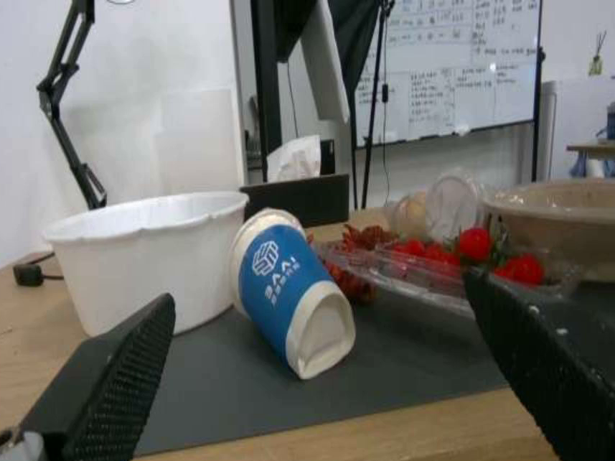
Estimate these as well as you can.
farther one between the blue paper cup at (x=293, y=298) and the whiteboard at (x=446, y=65): The whiteboard
the blue paper cup at (x=293, y=298) grasp width: 0.08 m
